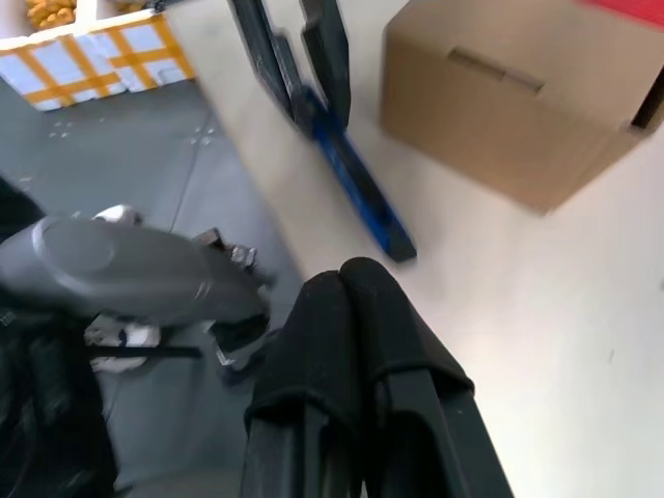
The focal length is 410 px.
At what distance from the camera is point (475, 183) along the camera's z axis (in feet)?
0.68

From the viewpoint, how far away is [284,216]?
215 millimetres

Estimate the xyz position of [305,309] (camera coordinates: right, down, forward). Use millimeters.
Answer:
(-3, 11, 72)

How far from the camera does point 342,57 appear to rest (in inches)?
7.77

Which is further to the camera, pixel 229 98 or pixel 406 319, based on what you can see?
pixel 229 98

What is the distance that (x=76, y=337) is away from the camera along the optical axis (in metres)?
0.33

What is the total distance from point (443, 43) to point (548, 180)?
7.4 centimetres

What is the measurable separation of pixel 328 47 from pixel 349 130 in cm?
5.1

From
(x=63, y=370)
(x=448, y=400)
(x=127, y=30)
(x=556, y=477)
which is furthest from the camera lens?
(x=127, y=30)

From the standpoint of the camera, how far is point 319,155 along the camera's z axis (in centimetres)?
22.6

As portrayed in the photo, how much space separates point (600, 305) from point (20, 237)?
388 mm

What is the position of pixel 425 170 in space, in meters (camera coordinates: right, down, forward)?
(0.053, -0.040, 0.215)

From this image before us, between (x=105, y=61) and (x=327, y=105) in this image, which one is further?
(x=105, y=61)

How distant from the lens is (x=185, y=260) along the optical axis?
0.43 m

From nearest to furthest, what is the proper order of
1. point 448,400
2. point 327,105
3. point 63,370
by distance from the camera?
1. point 448,400
2. point 327,105
3. point 63,370

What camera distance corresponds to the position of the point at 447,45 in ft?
0.54

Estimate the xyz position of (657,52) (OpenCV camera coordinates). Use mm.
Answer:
(125, -73, 151)

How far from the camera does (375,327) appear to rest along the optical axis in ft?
0.22

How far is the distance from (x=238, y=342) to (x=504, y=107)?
60.0 centimetres

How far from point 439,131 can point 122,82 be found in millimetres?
1376

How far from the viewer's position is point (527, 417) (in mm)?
165

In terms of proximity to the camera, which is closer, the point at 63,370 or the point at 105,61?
the point at 63,370

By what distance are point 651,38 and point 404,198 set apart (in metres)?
0.12
